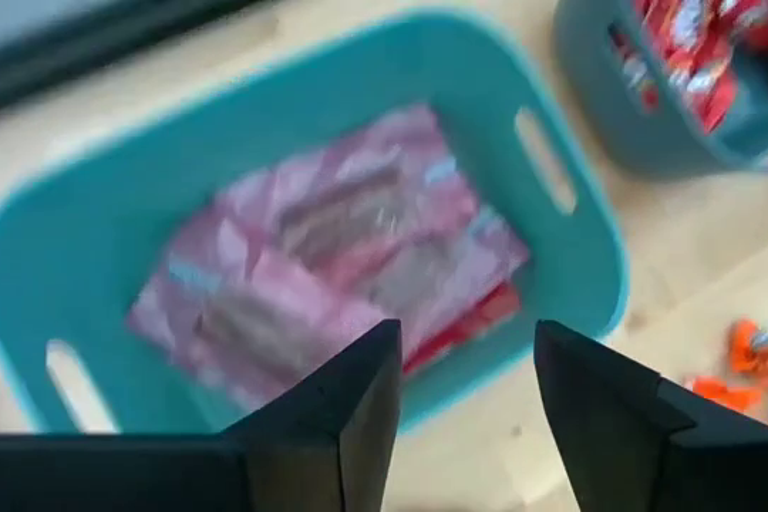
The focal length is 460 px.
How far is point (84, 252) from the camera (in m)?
0.18
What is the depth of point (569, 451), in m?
0.09
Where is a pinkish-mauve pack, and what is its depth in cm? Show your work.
Position in the image: (350, 239)
Edge pixels: (181, 365), (460, 174)
Span in pixels = √((460 - 181)² + (365 - 174)²) = 338 px
Real span ≈ 16.1 cm
Distance = focal length · real span / span in pixels = 460 · 16.1 / 338 = 21.9 cm
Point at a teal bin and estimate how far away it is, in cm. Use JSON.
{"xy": [76, 235], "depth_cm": 17.2}
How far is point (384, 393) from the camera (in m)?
0.08
